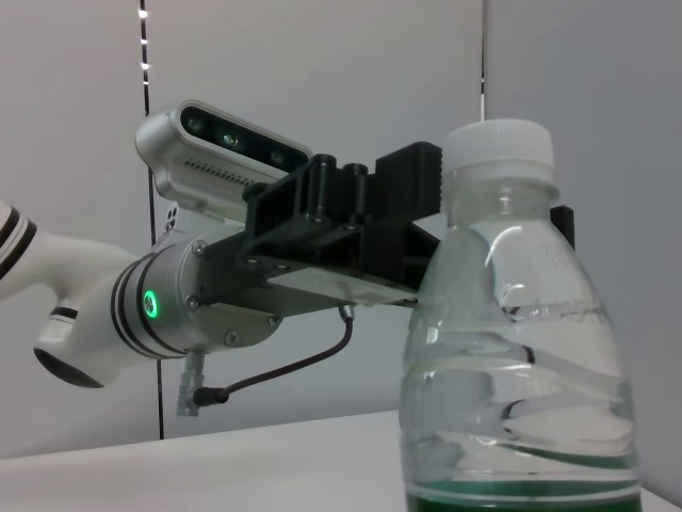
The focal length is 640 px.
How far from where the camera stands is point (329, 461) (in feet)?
2.14

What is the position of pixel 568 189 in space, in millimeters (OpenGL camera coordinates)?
(229, 71, -673)

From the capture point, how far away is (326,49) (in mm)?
754

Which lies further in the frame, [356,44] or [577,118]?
[356,44]

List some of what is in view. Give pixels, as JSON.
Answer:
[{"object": "bottle", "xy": [517, 353]}]

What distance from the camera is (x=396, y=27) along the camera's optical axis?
77.6 cm

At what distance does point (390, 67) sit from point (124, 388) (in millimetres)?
479

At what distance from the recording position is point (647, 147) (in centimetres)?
56.8

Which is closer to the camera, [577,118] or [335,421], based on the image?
[577,118]

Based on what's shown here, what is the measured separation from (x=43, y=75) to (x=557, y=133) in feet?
1.76

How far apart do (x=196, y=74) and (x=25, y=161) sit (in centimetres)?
20.0

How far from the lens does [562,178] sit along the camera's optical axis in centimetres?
68.2

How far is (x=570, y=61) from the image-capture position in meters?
0.66

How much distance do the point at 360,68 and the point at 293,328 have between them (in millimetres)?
318

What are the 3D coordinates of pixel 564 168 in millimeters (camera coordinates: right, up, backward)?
(226, 94, -679)

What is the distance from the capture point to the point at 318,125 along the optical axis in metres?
0.76

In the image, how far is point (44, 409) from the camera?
0.69m
